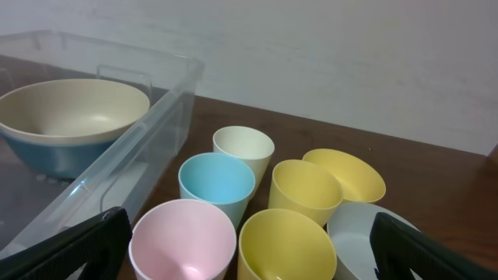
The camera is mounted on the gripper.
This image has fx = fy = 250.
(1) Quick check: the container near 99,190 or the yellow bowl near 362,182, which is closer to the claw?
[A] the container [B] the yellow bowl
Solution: A
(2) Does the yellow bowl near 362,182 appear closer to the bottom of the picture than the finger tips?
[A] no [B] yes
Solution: A
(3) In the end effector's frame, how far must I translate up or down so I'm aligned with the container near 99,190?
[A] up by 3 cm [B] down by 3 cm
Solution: B
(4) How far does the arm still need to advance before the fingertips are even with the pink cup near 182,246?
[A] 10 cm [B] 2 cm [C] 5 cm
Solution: A
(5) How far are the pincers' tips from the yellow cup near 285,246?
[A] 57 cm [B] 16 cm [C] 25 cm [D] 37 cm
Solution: B
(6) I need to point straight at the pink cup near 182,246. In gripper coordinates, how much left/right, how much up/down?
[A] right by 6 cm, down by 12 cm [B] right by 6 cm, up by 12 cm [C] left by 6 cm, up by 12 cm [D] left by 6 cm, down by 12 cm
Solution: D
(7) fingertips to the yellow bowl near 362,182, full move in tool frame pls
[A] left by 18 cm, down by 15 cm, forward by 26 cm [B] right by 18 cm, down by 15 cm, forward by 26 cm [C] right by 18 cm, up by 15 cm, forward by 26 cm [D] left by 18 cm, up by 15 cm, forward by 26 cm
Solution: B
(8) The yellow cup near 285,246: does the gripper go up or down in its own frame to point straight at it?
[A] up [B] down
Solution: B
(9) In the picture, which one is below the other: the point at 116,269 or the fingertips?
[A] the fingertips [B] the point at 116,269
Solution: B
